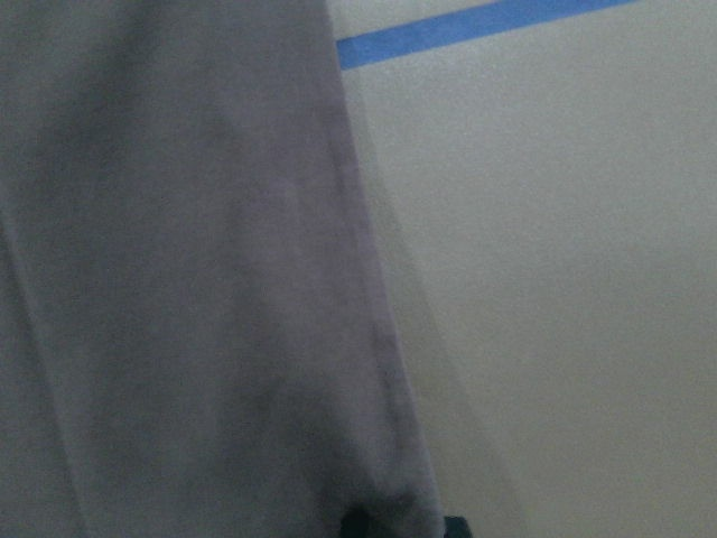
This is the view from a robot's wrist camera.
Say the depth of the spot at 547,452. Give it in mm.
155mm.
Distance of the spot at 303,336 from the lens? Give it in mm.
157mm.
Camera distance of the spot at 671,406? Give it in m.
0.152m.
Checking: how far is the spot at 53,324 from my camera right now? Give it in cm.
16.2cm.
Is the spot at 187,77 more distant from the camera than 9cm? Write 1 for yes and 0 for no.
1
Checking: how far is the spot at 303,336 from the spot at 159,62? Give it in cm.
9.9cm.
